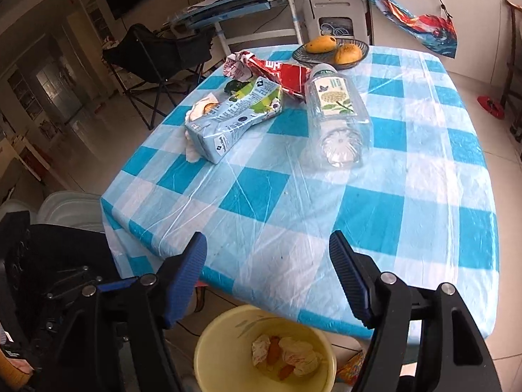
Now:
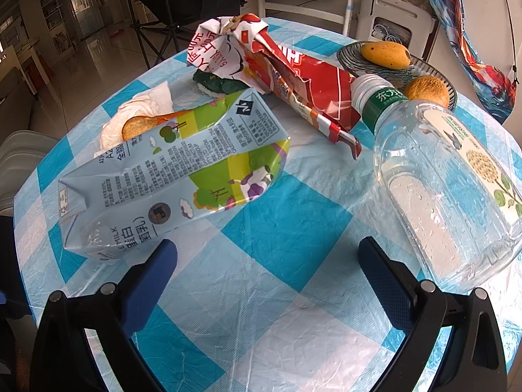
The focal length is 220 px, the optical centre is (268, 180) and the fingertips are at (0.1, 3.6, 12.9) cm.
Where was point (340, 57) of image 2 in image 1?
[295, 57]
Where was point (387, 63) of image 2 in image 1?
[322, 49]
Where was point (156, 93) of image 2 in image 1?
[211, 96]
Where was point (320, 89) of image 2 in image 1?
[290, 78]
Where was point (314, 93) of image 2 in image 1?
[287, 81]
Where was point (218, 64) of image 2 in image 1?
[239, 75]
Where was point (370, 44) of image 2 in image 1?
[309, 43]
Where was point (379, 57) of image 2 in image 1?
[317, 48]
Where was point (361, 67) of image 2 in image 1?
[308, 58]
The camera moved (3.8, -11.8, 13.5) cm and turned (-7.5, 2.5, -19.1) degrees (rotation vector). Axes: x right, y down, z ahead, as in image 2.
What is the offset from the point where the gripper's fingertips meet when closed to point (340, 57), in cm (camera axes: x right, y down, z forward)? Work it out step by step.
Match in image 1: (295, 57)
Lens distortion: too large to triangulate
Depth: about 20.2 cm
Right of the camera: about 7.9 cm
Down from the camera: about -13.3 cm
From the fingertips = (right, down, depth) - fingertips = (7.9, -13.3, 20.2) - (0.1, 3.6, 12.9) = (7.8, -16.9, 7.3) cm
Would closing now pinch that exact spot? no
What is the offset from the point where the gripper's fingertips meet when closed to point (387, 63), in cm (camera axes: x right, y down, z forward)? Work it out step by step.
Match in image 1: (322, 49)
Lens distortion: too large to triangulate
Depth: about 20.5 cm
Right of the camera: about 14.1 cm
Down from the camera: about -13.9 cm
From the fingertips = (right, down, depth) - fingertips = (14.1, -13.9, 20.5) - (0.1, 3.6, 12.9) = (14.0, -17.5, 7.6) cm
Would closing now pinch that exact spot? no
